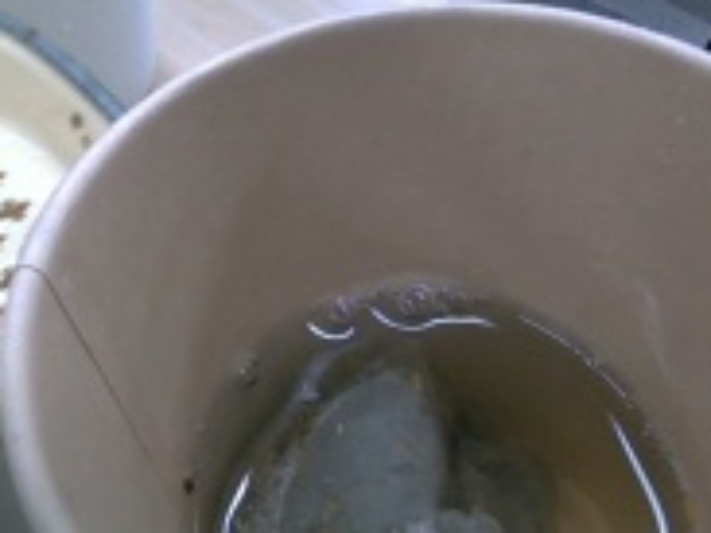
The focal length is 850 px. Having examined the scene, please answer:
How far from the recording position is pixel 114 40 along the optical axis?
13.15 inches

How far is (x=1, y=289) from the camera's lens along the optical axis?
18.1 centimetres

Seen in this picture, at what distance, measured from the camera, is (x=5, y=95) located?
0.660 ft

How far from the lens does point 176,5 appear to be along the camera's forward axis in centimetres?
42.8

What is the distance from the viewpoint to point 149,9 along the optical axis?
13.90 inches

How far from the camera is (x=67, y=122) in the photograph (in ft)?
0.622
